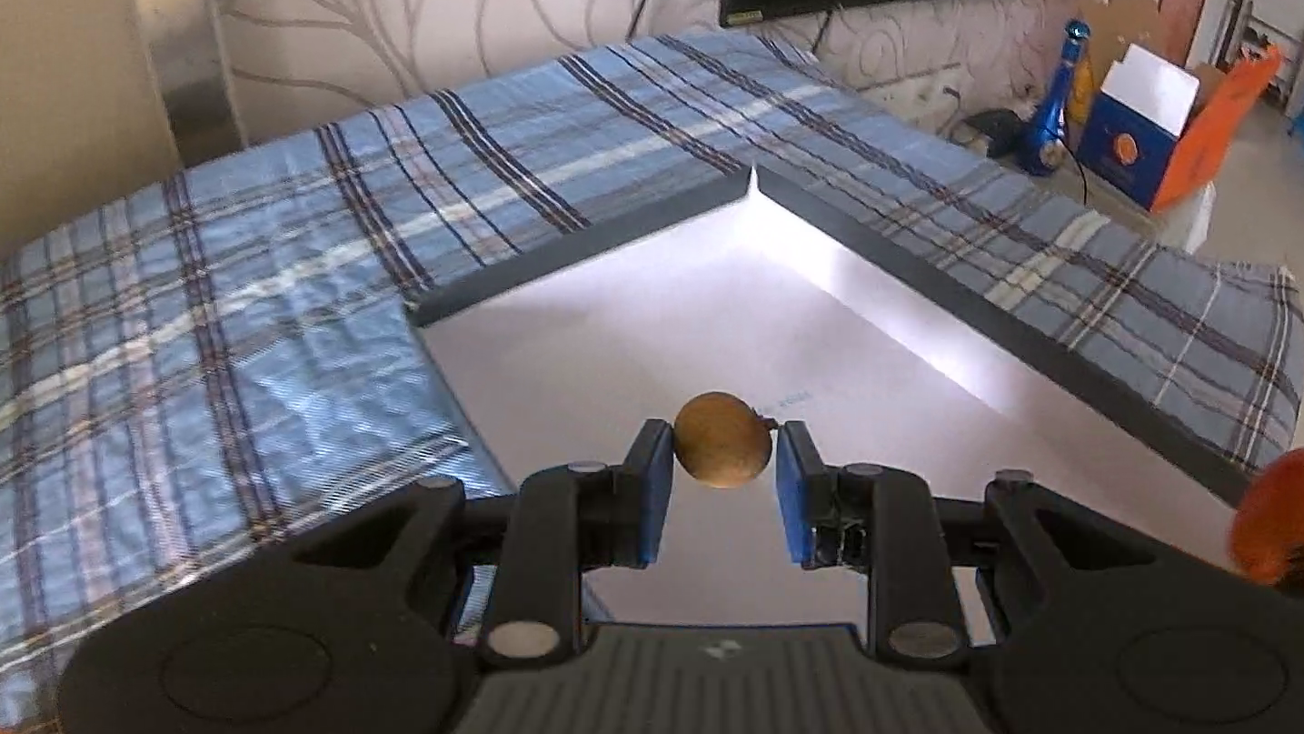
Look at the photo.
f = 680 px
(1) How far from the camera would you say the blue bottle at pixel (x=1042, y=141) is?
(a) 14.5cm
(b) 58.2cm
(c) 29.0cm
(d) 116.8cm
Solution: d
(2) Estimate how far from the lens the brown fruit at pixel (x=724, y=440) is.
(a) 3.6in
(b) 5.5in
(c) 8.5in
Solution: b
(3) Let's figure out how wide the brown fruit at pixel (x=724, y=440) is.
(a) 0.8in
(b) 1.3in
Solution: a
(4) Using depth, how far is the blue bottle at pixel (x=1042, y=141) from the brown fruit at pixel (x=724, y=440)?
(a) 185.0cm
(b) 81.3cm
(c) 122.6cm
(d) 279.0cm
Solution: c
